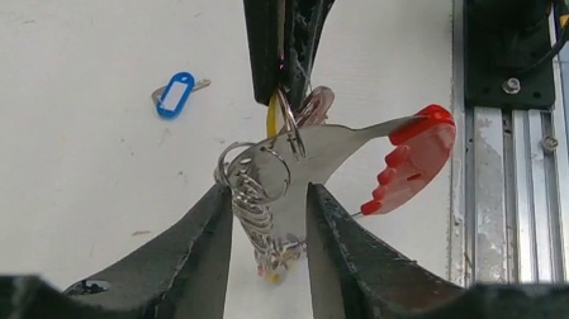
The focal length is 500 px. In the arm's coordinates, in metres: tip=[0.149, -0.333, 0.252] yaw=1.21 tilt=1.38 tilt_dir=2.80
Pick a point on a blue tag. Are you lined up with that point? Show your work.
Blue tag: at (175, 94)
Where the gripper would land if lowered straight down: (281, 231)
Offset right in the picture ≈ -0.112 m
Offset up in the picture ≈ 0.186 m
Picture right, in the arm's axes = (cos(yaw), sin(yaw)) = (cos(1.21), sin(1.21)) = (0.353, 0.936)
Picture up, in the arm's axes = (-sin(yaw), cos(yaw)) = (-0.936, 0.353)
Move = offset right * picture right + offset up * picture up = -0.112 * (0.353, 0.936) + 0.186 * (-0.936, 0.353) = (-0.214, -0.039) m
Target = tip + move = (0.149, -0.333) + (-0.214, -0.039) = (-0.065, -0.372) m
Length of the move = sqrt((-0.214)^2 + (-0.039)^2) = 0.218 m
Lined up (within 0.02 m)? 0.218 >= 0.02, so no
